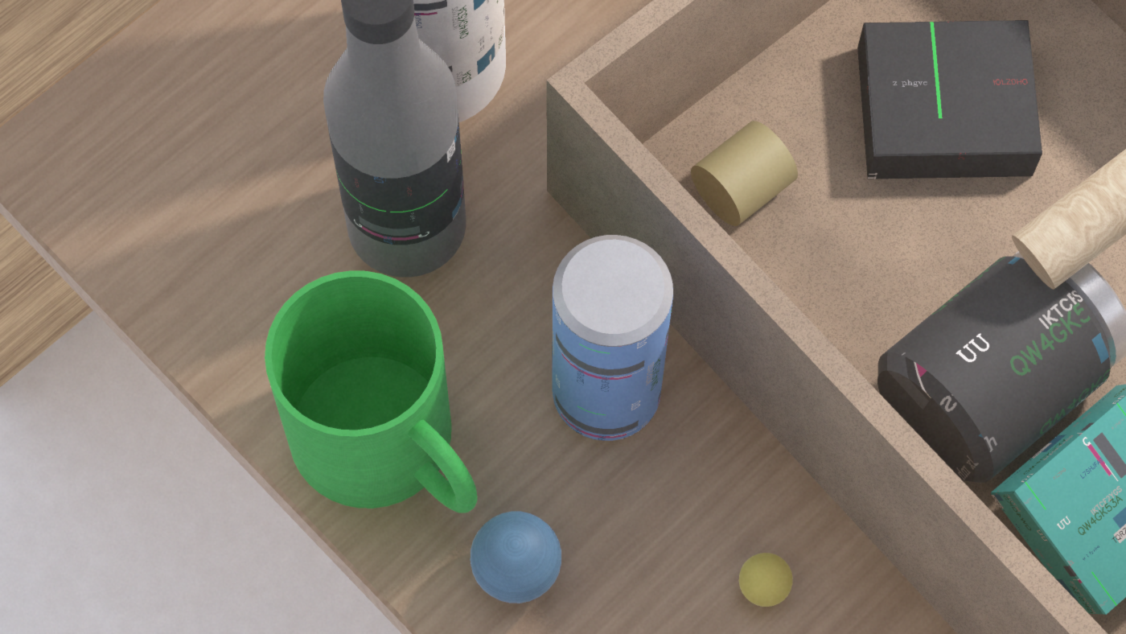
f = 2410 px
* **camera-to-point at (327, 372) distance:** 117.7 cm
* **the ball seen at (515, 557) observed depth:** 110.3 cm
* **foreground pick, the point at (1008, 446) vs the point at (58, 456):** The point at (1008, 446)
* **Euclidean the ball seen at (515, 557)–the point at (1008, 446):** 23.2 cm
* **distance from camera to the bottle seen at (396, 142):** 106.6 cm
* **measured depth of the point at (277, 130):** 123.1 cm
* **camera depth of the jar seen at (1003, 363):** 110.0 cm
